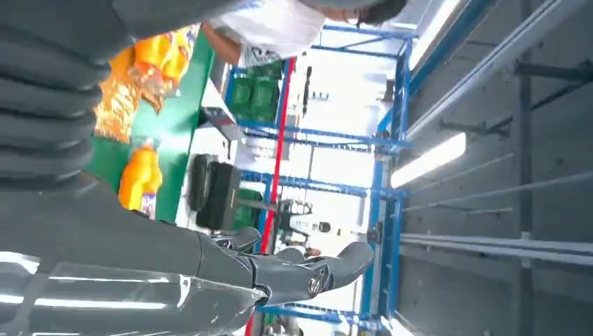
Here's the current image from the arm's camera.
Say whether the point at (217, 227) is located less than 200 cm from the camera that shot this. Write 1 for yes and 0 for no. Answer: 1
